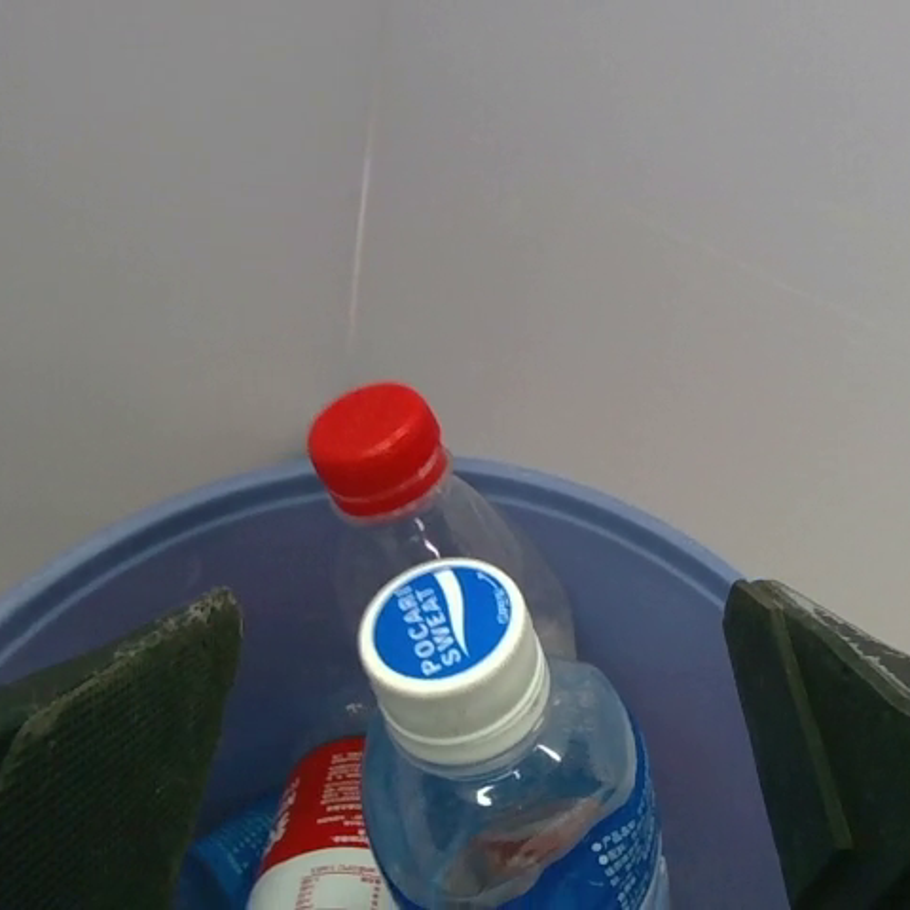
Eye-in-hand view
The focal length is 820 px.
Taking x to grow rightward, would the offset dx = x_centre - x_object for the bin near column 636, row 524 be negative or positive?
negative
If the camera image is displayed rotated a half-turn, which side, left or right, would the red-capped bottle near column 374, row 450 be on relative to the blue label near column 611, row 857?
right
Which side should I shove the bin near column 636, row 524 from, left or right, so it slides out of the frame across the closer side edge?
left
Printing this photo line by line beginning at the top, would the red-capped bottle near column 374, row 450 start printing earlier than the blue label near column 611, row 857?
yes
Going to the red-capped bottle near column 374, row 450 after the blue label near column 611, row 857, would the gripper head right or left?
left
